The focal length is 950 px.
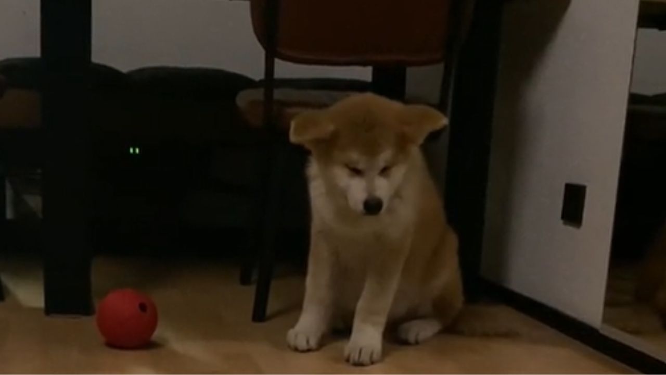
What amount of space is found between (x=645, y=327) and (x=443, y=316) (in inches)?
20.9

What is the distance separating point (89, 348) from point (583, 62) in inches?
52.7

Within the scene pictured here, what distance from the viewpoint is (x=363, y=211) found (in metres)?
1.89

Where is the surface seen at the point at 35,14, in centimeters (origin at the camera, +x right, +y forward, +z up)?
(-106, 338, 61)

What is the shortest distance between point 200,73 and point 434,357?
1447 millimetres

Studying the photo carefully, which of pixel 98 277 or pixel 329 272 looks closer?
pixel 329 272

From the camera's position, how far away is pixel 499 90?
8.99ft

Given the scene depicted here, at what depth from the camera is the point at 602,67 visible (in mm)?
2248

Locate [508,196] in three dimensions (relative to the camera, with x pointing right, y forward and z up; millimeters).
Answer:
(497, 2691, -24)

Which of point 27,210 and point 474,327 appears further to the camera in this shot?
point 27,210

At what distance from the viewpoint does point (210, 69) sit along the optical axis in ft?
10.7

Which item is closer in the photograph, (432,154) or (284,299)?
(284,299)

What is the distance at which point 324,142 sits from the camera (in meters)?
1.97

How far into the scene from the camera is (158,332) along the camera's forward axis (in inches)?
85.1

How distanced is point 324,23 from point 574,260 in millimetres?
855

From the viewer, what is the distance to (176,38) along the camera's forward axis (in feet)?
11.4

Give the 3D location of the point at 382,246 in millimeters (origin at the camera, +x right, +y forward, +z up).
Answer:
(107, 2047, -127)

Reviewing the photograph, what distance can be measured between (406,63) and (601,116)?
0.48m

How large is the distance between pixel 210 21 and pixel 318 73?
440 mm

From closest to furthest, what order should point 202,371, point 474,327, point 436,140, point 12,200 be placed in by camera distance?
point 202,371
point 474,327
point 436,140
point 12,200

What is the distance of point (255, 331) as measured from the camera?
2.22 m

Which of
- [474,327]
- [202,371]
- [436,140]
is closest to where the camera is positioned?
[202,371]

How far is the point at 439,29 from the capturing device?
2.21m
